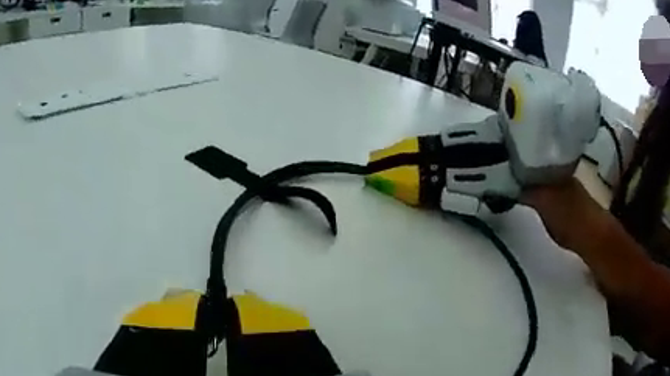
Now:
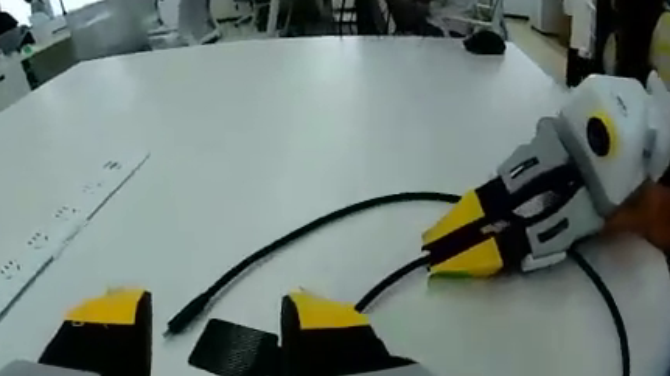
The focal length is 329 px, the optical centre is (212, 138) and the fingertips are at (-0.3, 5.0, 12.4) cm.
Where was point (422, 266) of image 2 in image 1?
[362, 175]
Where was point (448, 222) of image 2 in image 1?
[390, 150]
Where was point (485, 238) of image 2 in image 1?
[411, 164]
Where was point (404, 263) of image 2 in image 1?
[350, 164]
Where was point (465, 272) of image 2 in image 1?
[390, 185]
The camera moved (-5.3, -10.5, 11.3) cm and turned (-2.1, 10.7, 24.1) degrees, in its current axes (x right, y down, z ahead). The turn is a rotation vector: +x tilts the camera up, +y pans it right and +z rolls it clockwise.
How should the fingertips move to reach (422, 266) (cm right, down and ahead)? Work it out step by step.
In image 1: (362, 175)
Lens distortion: too large to triangulate
Depth by eye ≈ 16.5 cm
Right of the camera ≈ 13.2 cm
Down from the camera ≈ 8.1 cm
From the fingertips = (right, down, depth) − fingertips = (13.2, 8.1, 16.5) − (-0.3, 5.0, 12.4) = (13.5, 3.1, 4.1) cm
If I closed now, would that point be between the fingertips? no
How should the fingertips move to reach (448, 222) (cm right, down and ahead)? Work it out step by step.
In image 1: (390, 150)
Lens distortion: too large to triangulate
Depth by eye ≈ 16.1 cm
Right of the camera ≈ 14.7 cm
Down from the camera ≈ 5.3 cm
From the fingertips = (right, down, depth) − fingertips = (14.7, 5.3, 16.1) − (-0.3, 5.0, 12.4) = (15.0, 0.3, 3.7) cm
If I closed now, would that point be between the fingertips? no
